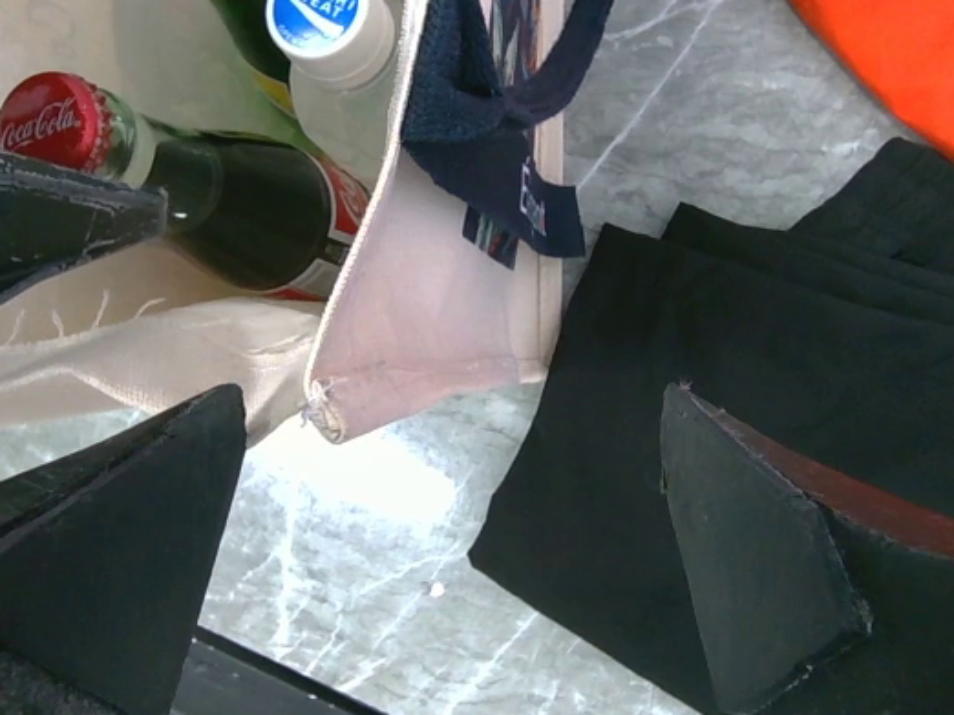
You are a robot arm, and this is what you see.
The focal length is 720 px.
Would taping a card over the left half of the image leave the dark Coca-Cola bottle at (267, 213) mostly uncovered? no
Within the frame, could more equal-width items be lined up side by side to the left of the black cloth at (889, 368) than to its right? yes
